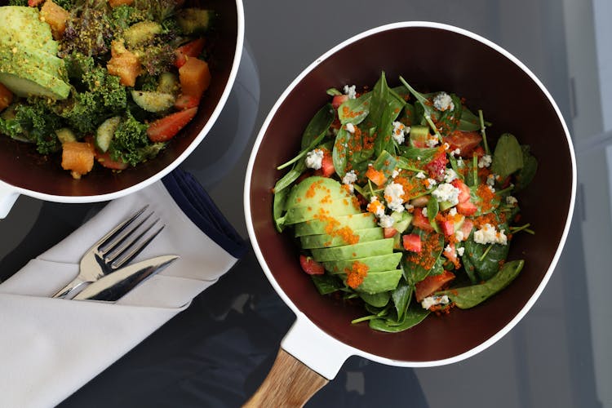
1. how long is the thing, the avocado slice at (336, 223)
2.3 in
2. Width of the metal fork at (114, 250) please.
1.1 in
3. Please estimate how far the metal knife at (124, 279) lies from the metal fork at (114, 250).
1.0 in
